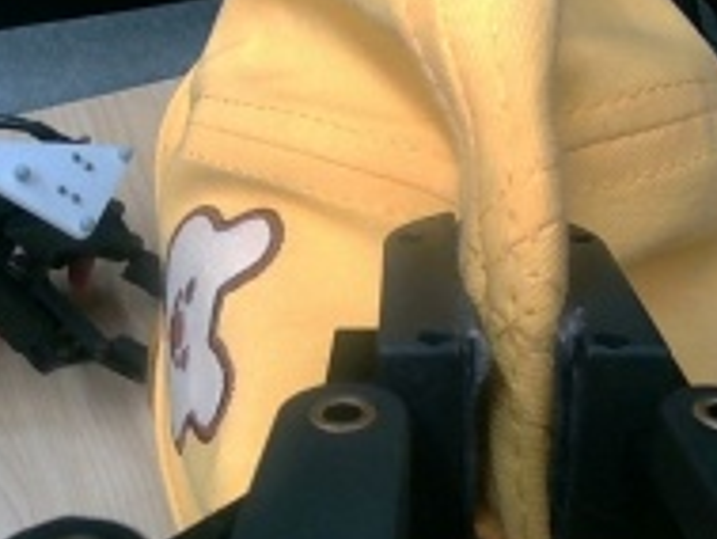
What's the distance from my viewpoint to the surface at <85, 438>? Round it.
18 inches
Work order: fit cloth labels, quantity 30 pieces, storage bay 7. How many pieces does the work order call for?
The work order calls for 30 pieces.
What's the range from the camera to the surface at <407, 320>? Round it.
3 inches
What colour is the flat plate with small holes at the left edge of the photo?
The plate is white.
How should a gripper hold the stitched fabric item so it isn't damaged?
Pinch a fold gently, without tearing
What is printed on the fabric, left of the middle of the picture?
It is a cartoon animal with a brown outline.
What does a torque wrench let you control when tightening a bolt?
It lets you control how much turning force is applied to the bolt.
Less than 8 inches from the camera: is that where the yellow hat @ <495, 138> is?
yes
Depth of the surface at <404, 237> from the viewer? Round it.
4 inches
